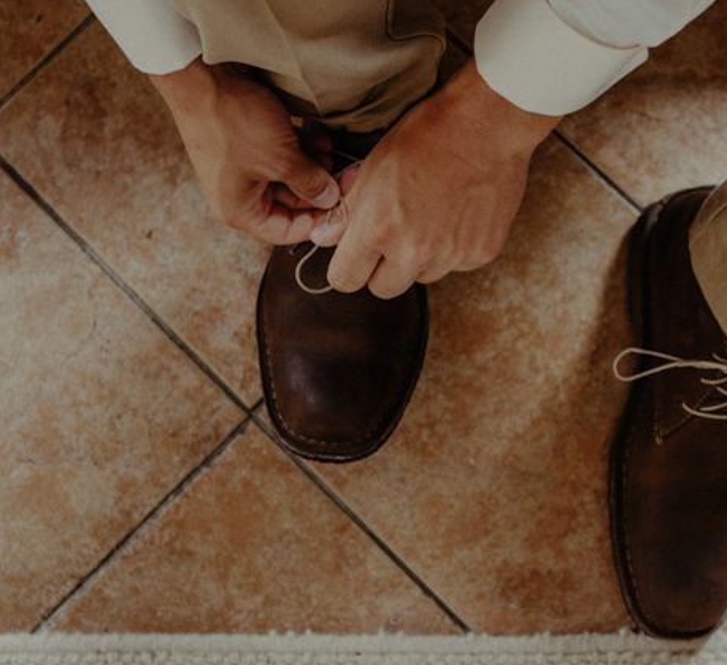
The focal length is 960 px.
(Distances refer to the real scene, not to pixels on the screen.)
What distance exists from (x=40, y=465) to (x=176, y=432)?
4.5 inches

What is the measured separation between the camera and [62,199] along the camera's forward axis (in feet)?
2.64

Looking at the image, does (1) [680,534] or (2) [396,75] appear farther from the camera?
(1) [680,534]

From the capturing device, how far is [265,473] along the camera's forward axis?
0.78 meters

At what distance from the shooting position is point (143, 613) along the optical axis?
0.77 metres

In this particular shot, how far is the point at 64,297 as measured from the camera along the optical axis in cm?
80

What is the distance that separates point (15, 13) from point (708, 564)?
733 millimetres

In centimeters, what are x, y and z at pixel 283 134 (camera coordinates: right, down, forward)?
(-5, -13, 63)

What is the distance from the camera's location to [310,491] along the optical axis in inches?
30.9

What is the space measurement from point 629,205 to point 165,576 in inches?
19.4

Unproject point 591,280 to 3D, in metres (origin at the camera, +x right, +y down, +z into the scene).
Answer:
(0.19, -0.04, 0.81)

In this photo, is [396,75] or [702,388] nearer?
[396,75]

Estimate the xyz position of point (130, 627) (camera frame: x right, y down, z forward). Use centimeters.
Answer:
(-19, 24, 77)

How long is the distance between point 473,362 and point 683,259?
18 centimetres

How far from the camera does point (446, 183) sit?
1.97 ft

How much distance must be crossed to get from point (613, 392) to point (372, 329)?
8.5 inches

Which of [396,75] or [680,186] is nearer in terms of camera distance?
[396,75]

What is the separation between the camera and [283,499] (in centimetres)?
78

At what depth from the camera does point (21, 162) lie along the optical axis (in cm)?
81

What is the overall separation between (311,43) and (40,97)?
373 mm

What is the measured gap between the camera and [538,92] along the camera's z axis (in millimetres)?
540
